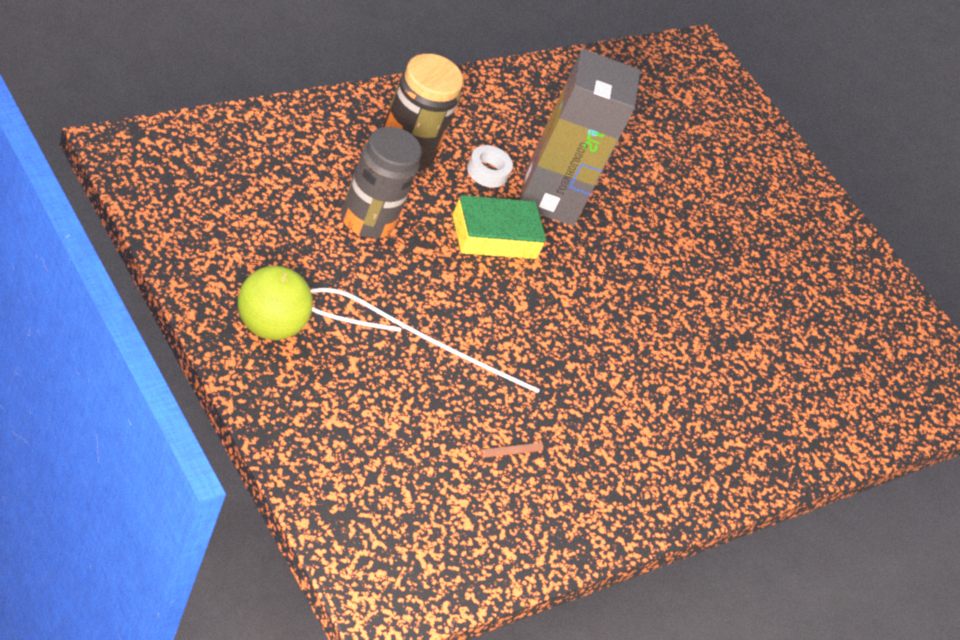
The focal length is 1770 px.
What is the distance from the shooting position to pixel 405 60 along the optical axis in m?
3.19

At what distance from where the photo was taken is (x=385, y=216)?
1967 millimetres

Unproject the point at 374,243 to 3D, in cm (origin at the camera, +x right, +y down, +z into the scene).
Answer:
(-11.9, -8.6, 199.5)

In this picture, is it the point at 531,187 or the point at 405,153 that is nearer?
the point at 405,153

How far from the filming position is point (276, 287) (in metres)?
1.81

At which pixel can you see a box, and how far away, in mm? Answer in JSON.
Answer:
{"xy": [580, 136], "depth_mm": 2016}

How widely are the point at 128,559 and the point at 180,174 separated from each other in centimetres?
72.3

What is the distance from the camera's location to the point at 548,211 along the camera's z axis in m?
2.10

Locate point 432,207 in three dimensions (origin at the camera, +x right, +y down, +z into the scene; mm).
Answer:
(-55, -131, 2062)

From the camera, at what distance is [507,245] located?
2.03 meters

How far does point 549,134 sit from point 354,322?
1.098ft

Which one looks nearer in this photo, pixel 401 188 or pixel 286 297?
pixel 286 297

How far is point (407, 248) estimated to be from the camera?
6.583 feet

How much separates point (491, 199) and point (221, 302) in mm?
360

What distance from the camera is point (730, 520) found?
1894mm

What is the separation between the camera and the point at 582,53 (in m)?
2.01

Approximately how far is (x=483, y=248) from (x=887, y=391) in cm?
51.3

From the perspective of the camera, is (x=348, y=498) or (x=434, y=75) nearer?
(x=348, y=498)
